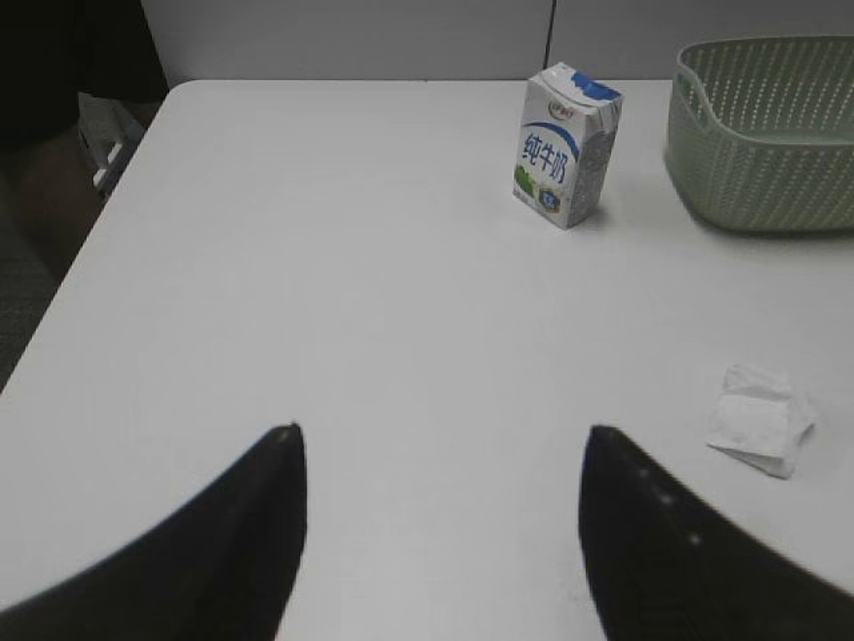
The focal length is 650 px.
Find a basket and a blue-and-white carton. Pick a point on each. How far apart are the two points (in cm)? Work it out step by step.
Basket: pixel (734, 172), depth ~ 46.7 cm
Blue-and-white carton: pixel (570, 114), depth ~ 46.2 cm
Difference across the image ~ 12.4 cm
Depth difference = 46.7 - 46.2 = 0.5 cm
Straight-line distance = sqrt(difference across the image**2 + depth difference**2) = sqrt(12.4**2 + 0.5**2) = 12.4 cm
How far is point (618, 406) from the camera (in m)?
0.41
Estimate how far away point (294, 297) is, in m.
0.48
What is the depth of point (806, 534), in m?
0.35
